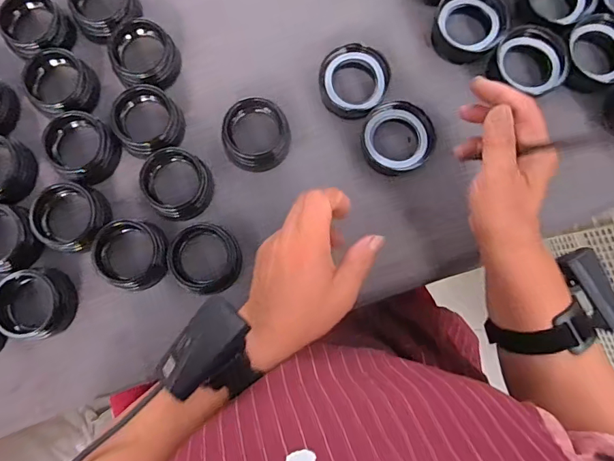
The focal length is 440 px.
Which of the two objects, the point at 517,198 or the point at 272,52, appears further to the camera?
the point at 272,52

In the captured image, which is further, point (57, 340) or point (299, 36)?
point (299, 36)

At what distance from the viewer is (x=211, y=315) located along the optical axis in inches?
11.64

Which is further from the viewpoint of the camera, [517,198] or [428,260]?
[428,260]

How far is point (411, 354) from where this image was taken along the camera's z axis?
1.552ft

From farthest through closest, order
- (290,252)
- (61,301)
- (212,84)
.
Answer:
(212,84)
(61,301)
(290,252)

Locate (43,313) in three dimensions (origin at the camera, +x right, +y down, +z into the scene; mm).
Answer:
(-247, 77, 397)

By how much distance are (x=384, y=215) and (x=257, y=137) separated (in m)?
0.148

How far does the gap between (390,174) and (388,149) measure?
0.085ft

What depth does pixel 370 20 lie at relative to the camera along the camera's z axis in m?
0.472

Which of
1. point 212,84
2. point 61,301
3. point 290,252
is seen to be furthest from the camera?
point 212,84

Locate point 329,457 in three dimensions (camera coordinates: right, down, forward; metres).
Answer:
(0.012, 0.125, 0.244)

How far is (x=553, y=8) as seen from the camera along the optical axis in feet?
1.630

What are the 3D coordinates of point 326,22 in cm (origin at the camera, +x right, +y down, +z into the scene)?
(2.0, -22.0, 47.0)

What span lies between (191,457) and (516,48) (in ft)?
1.582

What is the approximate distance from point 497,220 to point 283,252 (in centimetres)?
16.6

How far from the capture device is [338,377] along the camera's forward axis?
317 mm

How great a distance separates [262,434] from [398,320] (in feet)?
0.905

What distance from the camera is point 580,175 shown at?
19.73 inches

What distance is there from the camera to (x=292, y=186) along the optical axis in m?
0.440

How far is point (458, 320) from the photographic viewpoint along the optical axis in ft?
1.864

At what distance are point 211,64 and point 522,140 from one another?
0.303 metres

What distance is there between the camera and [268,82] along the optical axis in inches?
17.94
